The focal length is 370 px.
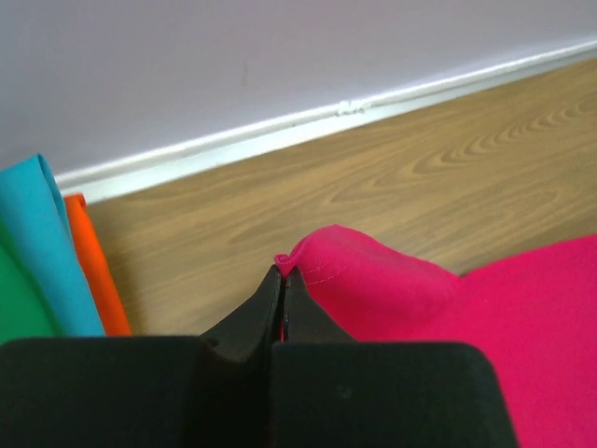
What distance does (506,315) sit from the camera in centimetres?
30.1

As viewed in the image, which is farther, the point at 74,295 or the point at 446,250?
the point at 446,250

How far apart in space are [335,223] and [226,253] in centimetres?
9.8

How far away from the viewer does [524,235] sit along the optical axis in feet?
1.15

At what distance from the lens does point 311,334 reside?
0.08m

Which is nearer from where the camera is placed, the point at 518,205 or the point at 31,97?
the point at 31,97

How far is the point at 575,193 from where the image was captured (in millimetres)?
378

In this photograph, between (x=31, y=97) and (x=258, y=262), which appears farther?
(x=258, y=262)

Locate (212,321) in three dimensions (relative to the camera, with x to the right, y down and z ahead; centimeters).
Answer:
(-6.9, 7.2, 28.3)

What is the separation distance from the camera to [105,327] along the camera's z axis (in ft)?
0.75

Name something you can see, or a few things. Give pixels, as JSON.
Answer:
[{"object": "hem", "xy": [326, 266]}]

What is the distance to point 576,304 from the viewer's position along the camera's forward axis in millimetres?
311

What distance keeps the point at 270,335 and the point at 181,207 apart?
0.25m

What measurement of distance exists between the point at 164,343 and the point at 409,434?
0.90 inches

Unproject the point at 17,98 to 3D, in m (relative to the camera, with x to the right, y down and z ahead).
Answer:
(-0.179, -0.082, 0.228)

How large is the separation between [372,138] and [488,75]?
0.582 ft

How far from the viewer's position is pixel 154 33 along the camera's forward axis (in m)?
0.23

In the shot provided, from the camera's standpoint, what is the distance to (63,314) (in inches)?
8.01
